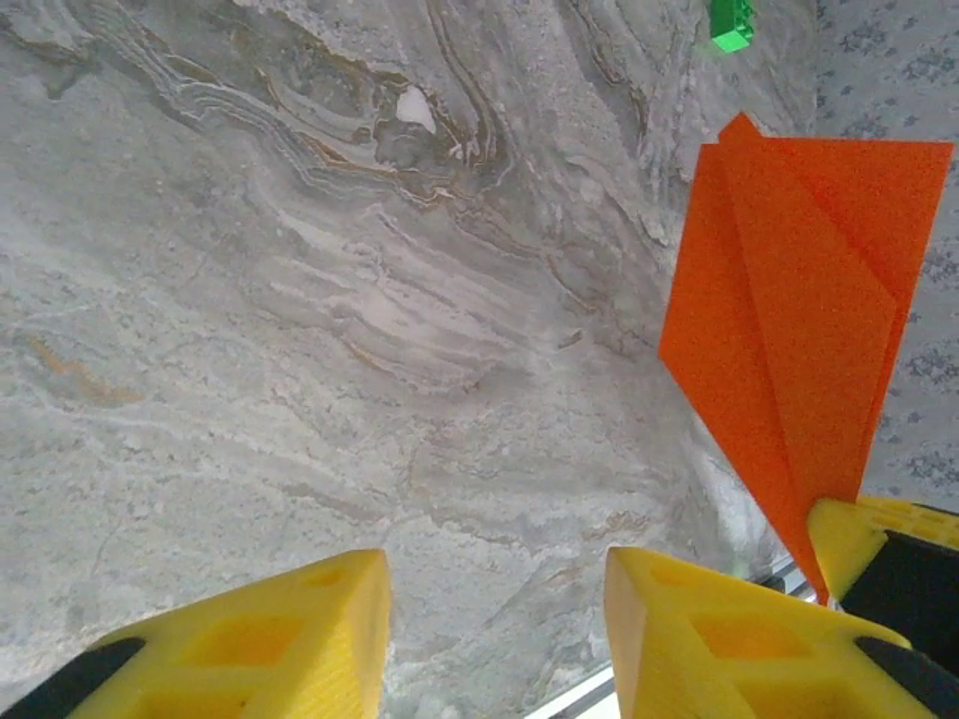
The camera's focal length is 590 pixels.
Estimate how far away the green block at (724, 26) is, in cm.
49.4
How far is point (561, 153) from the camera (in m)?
0.331
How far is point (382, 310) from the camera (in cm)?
24.4
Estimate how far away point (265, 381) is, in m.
0.209
